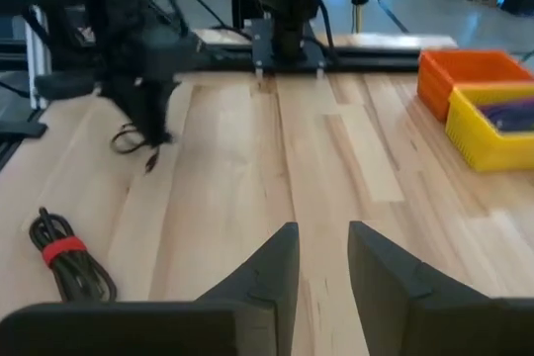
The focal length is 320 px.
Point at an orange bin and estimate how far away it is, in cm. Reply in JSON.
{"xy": [494, 64], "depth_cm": 54.3}
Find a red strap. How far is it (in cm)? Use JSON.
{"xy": [64, 245], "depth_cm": 28.0}
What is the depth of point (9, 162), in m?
0.38
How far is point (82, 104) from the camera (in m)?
0.47
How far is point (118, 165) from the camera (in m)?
0.39
